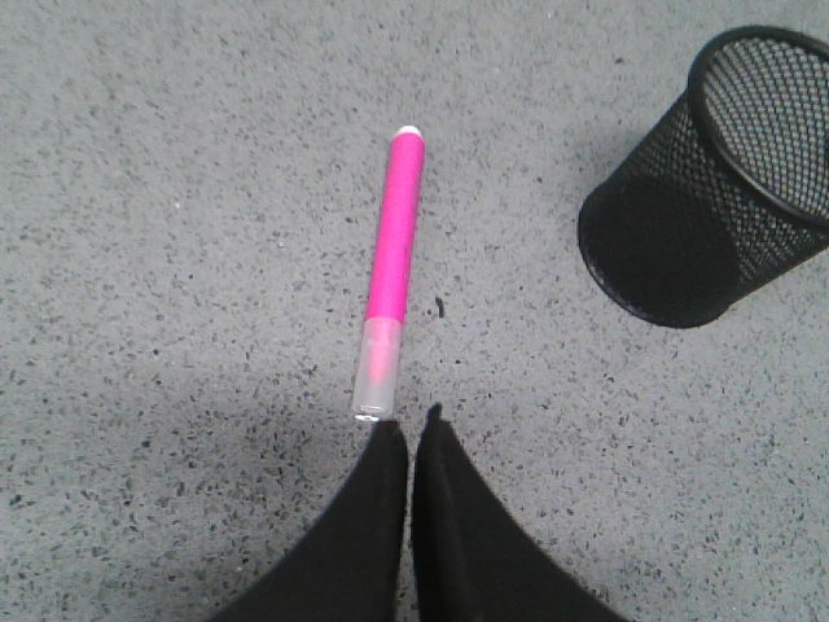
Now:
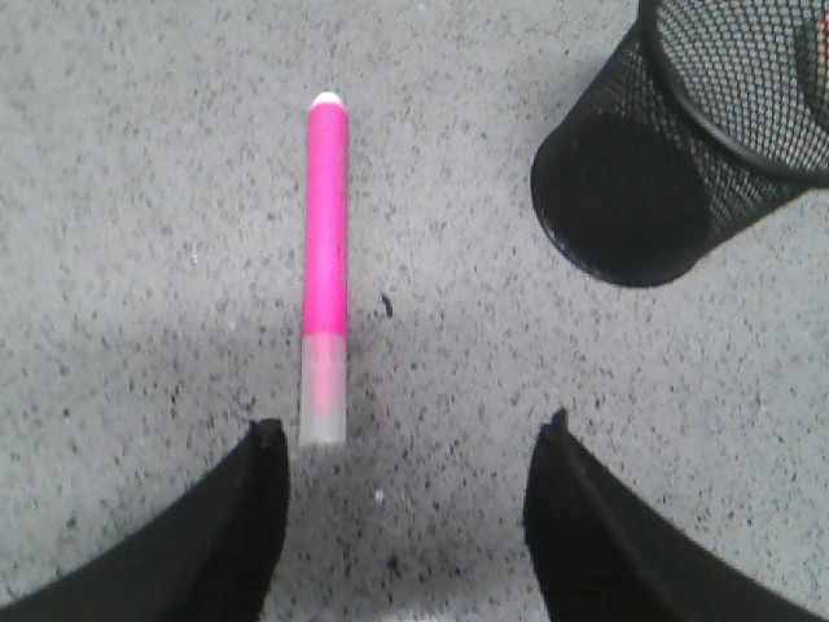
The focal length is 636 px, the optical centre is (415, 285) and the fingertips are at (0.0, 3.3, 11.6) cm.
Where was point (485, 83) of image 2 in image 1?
[544, 137]
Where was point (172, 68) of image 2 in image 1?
[282, 92]
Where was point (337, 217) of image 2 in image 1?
[407, 225]
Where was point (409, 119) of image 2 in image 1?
[476, 158]
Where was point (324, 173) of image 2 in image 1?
[400, 189]
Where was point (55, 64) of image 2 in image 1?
[187, 76]
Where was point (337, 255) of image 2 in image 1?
[403, 256]
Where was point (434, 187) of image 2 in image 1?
[492, 215]
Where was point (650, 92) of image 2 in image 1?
[693, 150]
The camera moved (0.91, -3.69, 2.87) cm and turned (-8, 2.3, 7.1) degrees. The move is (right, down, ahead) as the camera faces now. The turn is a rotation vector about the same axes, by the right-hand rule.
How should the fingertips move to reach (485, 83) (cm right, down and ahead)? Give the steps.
In image 1: (544, 137)
Lens distortion: small
Corrected for the turn = (544, 137) rotated by (8, -2.3, -7.1) degrees = (497, 27)
Shift in y = 27 − 83 = -56 px
Pixels from centre = 27 − 285 = -258 px
Depth = (focal length × move down − pixels from centre × move ahead) / shift = (636 × (-3.69) − (-258) × 2.87) / (-56) = (-2346.84 − (-740.46)) / (-56) = -1606.38 / (-56) = 28.7 cm
Right of the camera = (x − centre x) × depth / focal length = (485 − 415) × 28.7 / 636 = 3.2 cm
Down from the camera = (y − centre y) × depth / focal length = (83 − 285) × 28.7 / 636 = -9.1 cm
From the fingertips = (right, down, depth) − fingertips = (3.2, -9.1, 28.7) − (0.0, 3.3, 11.6) = (3.2, -12.4, 17.1) cm
Between the fingers? no
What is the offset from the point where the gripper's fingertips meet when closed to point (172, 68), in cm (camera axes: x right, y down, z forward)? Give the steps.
In image 1: (282, 92)
Lens distortion: small
Corrected for the turn = (282, 92) rotated by (8, -2.3, -7.1) degrees = (217, 9)
Shift in y = 9 − 68 = -59 px
Pixels from centre = 9 − 285 = -276 px
Depth = (focal length × move down − pixels from centre × move ahead) / shift = (636 × (-3.69) − (-276) × 2.87) / (-59) = (-2346.84 − (-792.12)) / (-59) = -1554.72 / (-59) = 26.4 cm
Right of the camera ≈ -9.9 cm
Down from the camera ≈ -8.9 cm
From the fingertips = (right, down, depth) − fingertips = (-9.9, -8.9, 26.4) − (0.0, 3.3, 11.6) = (-9.9, -12.2, 14.8) cm
Between the fingers? no
